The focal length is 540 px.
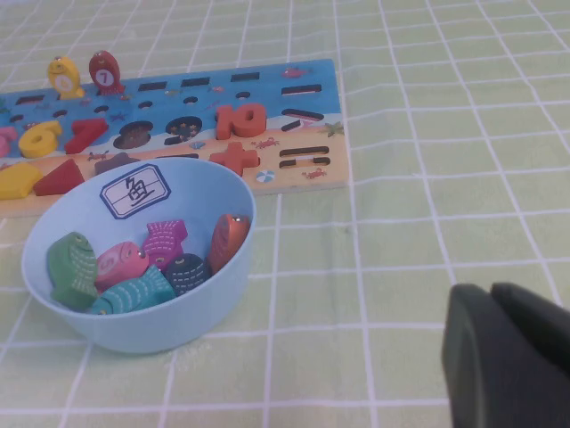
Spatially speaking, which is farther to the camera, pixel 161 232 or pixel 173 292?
pixel 161 232

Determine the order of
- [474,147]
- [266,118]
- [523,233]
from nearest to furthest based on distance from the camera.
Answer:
[523,233] → [474,147] → [266,118]

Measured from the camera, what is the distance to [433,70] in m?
0.44

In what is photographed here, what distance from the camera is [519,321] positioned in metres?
0.10

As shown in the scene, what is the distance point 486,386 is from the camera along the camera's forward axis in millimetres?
76

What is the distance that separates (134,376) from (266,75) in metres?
0.29

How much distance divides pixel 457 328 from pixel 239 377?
0.522ft

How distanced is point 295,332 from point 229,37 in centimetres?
36.4

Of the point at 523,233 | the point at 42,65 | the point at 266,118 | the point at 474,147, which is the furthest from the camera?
the point at 42,65

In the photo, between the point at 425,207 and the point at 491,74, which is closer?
the point at 425,207

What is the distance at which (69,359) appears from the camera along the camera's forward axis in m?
0.27

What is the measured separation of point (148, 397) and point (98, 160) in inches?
7.96

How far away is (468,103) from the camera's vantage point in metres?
0.40

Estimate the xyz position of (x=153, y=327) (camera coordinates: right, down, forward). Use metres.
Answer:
(-0.056, 0.048, 0.243)

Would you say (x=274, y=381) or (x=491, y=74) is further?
(x=491, y=74)

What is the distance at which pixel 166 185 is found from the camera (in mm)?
319

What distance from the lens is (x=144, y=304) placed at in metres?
0.27

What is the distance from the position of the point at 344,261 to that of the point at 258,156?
0.371 feet

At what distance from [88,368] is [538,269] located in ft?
0.75

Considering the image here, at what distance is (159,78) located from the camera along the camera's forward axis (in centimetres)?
48.2

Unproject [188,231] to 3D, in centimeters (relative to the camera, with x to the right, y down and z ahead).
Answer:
(-5.3, 0.7, 31.9)

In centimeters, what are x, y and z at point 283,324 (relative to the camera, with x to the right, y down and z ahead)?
(0.3, 5.2, 26.9)

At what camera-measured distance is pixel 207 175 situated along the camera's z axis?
1.017 ft
